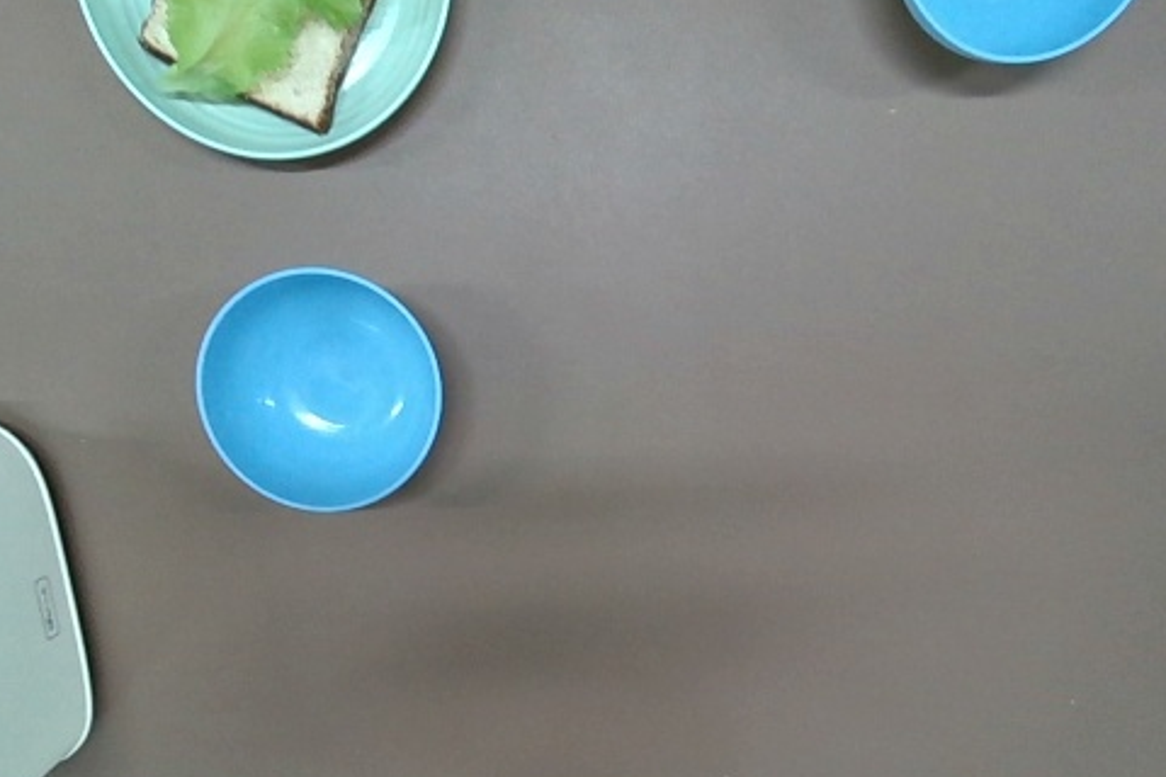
the blue bowl near (317, 377) - width (centimeters):
13.3
distance camera to the blue bowl near (317, 377) (centimeters):
55.8
